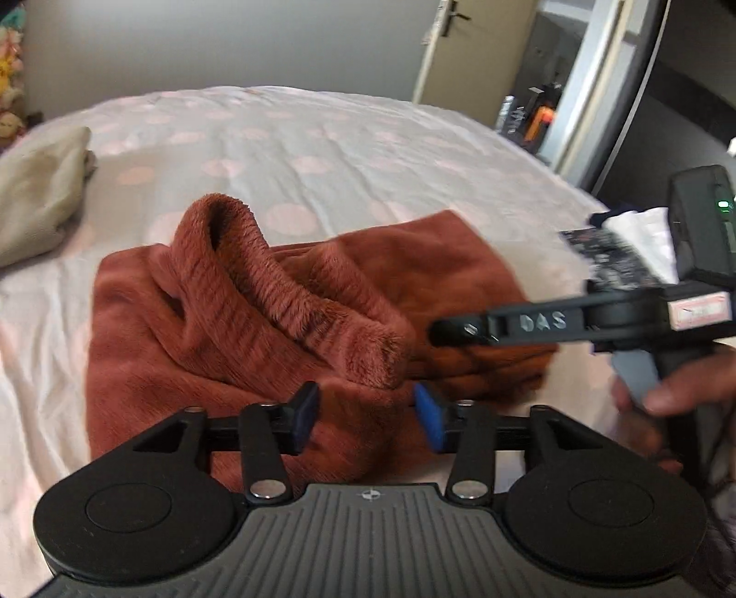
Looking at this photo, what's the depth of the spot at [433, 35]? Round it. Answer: Its depth is about 58 inches.
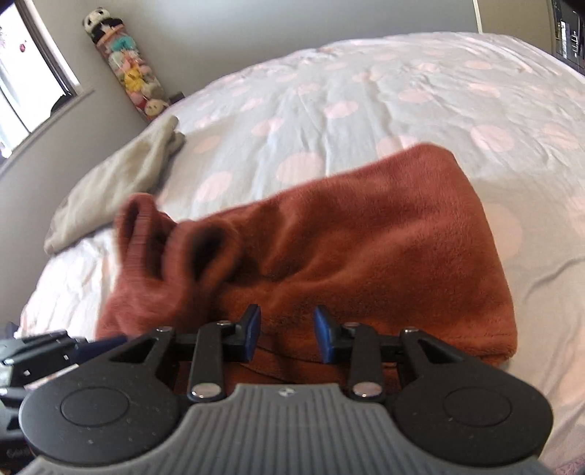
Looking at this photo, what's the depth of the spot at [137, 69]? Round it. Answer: Its depth is about 60 inches.
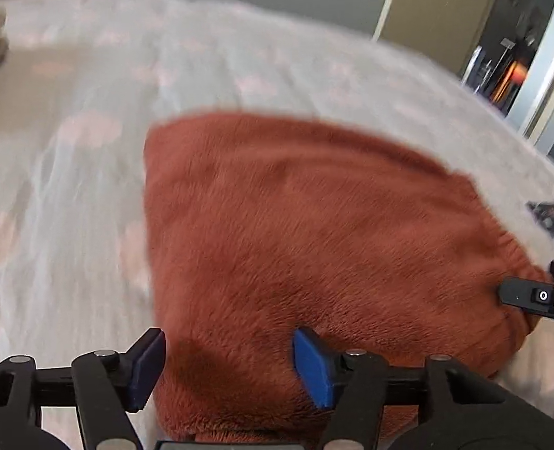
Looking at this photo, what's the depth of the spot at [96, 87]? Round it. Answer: Its depth is about 18 inches.
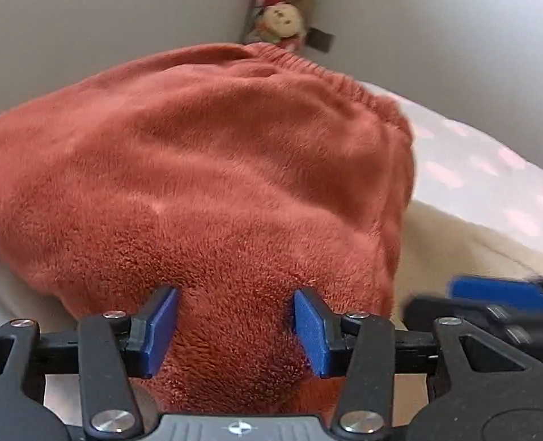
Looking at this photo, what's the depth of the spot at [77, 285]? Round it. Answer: Its depth is about 6 inches.
